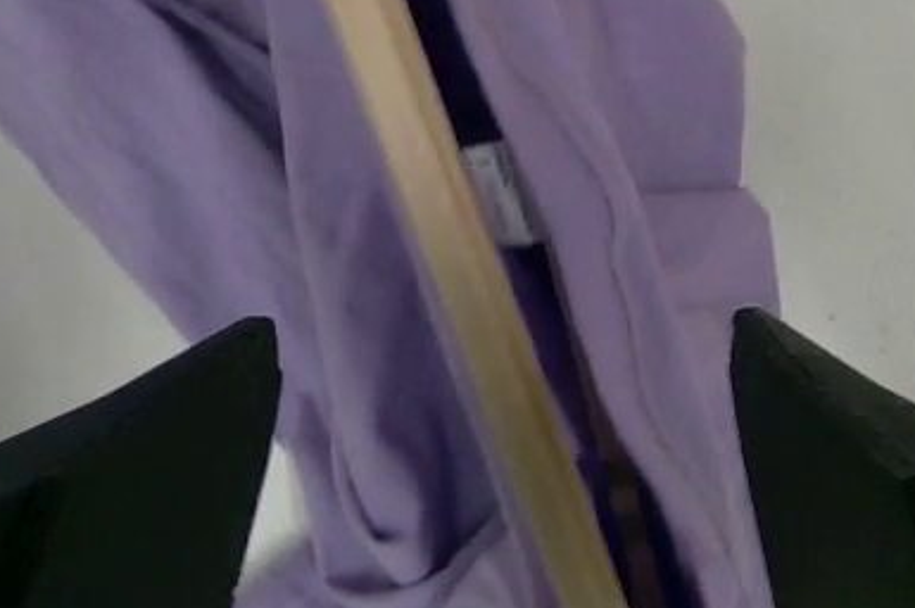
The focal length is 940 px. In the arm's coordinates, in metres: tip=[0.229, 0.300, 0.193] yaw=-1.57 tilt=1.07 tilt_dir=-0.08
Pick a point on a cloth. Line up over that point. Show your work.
Cloth: pixel (148, 46)
Spot straight below the gripper: (448, 364)
Offset right in the picture ≈ -0.094 m
Offset up in the picture ≈ 0.096 m
Picture right, in the arm's axes = (cos(yaw), sin(yaw)) = (cos(-1.57), sin(-1.57)) = (0.001, -1.000)
Picture up, in the arm's axes = (-sin(yaw), cos(yaw)) = (1.000, 0.001)
Move = offset right × picture right + offset up × picture up = -0.094 × (0.001, -1.000) + 0.096 × (1.000, 0.001) = (0.096, 0.094) m
Target = tip + move = (0.229, 0.300) + (0.096, 0.094) = (0.325, 0.394) m
Length of the move = √(0.096² + 0.094²) = 0.134 m
Lined up to begin with (within 0.02 m)? 0.134 ≥ 0.02, so no
